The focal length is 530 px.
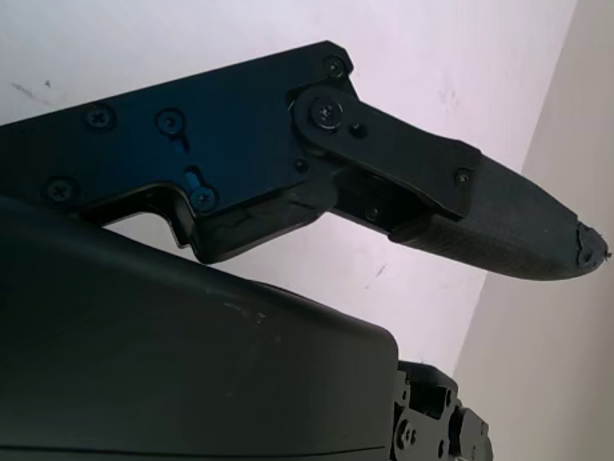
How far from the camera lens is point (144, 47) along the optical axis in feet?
0.643

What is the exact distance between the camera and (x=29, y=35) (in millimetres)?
169

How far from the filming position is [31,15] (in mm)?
169

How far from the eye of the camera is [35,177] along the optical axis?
0.228ft
